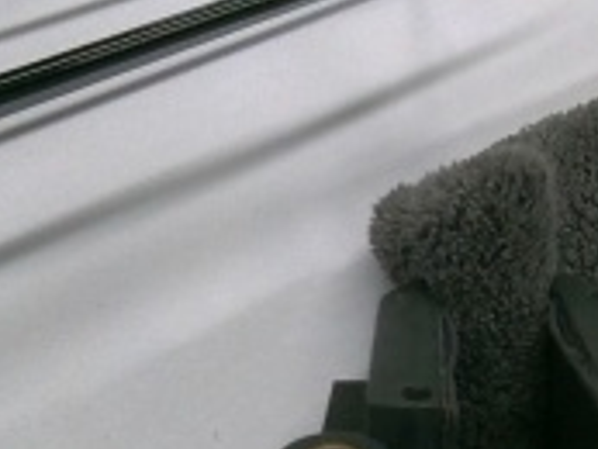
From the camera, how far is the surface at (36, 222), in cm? 12.2 cm
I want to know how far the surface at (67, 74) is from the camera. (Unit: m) 0.136 m
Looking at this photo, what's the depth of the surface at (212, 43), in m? 0.143 m
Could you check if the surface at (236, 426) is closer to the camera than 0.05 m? no
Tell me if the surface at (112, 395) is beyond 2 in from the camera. yes
